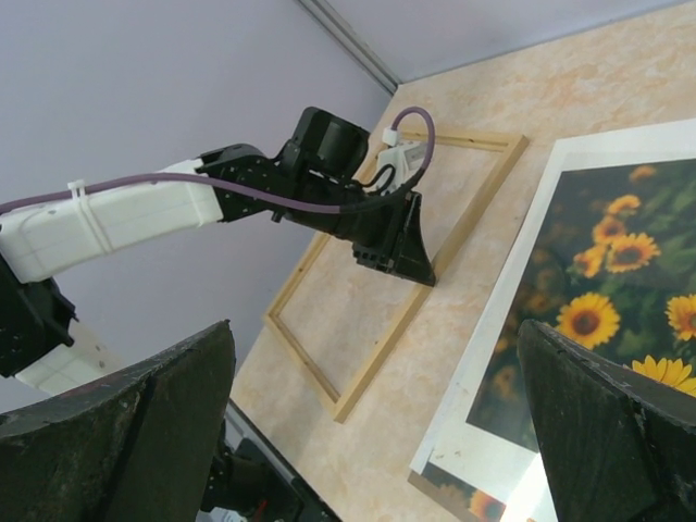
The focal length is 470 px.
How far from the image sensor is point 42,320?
1.448 ft

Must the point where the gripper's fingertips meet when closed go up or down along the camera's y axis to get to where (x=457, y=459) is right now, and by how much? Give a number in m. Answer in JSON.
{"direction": "down", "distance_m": 0.172}

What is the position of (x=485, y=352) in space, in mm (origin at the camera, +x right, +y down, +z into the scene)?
(146, 97, 484)

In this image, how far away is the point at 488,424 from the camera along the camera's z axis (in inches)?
17.32

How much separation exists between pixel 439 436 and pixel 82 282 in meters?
0.625

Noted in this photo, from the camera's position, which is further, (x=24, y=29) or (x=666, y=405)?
(x=24, y=29)

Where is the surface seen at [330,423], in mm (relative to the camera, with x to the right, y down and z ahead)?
(-22, 213, 618)

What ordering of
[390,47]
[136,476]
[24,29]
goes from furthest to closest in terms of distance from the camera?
1. [390,47]
2. [24,29]
3. [136,476]

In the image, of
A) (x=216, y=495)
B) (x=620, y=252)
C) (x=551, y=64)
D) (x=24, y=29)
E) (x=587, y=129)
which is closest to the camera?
(x=620, y=252)

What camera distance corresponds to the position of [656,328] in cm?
36.4

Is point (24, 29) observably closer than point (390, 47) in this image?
Yes

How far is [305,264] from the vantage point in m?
0.878

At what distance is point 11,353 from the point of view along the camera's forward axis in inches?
17.20

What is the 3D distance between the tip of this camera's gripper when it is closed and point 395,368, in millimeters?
445

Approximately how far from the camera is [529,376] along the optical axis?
135mm

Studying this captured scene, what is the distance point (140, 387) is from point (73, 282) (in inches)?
31.29

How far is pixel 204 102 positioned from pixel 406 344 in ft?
1.862

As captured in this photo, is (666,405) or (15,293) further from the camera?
(15,293)

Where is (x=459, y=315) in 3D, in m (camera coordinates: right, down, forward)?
(0.131, 0.064, 0.541)

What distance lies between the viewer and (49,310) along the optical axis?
459 mm

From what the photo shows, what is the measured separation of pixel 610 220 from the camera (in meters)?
0.447

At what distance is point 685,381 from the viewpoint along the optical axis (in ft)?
1.085

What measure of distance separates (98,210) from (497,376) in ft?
1.335

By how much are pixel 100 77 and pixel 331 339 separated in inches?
21.50

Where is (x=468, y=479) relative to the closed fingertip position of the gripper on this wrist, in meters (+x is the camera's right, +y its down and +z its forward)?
(0.103, 0.183, 0.280)

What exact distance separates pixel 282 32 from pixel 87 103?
366 mm

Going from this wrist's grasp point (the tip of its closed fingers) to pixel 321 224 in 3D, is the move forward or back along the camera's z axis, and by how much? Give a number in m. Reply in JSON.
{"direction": "forward", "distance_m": 0.360}
